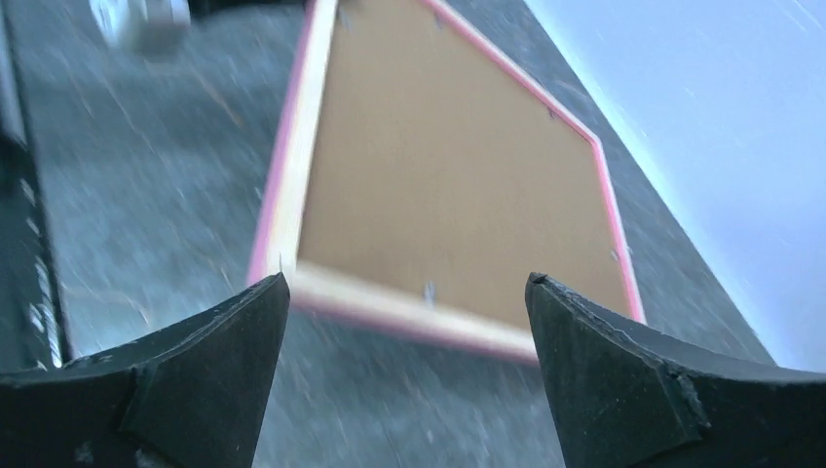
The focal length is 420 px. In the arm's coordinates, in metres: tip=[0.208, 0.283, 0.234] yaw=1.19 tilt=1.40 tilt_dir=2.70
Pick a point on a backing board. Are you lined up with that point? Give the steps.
Backing board: at (439, 194)
Going straight down, the gripper lands at: (310, 383)
Offset right in the image ~ 0.058 m
Offset up in the image ~ 0.113 m
Image right, in the arm's axes = (cos(yaw), sin(yaw)) = (cos(1.19), sin(1.19)) = (0.372, 0.928)
Image up, in the arm's axes = (-sin(yaw), cos(yaw)) = (-0.928, 0.372)
Move = offset right * image right + offset up * image up = 0.058 * (0.372, 0.928) + 0.113 * (-0.928, 0.372) = (-0.083, 0.096) m
Goal = tip + move = (0.208, 0.283) + (-0.083, 0.096) = (0.125, 0.379) m
Distance to move = sqrt((-0.083)**2 + 0.096**2) = 0.127 m
Lined up (within 0.02 m)? 0.127 >= 0.02, so no
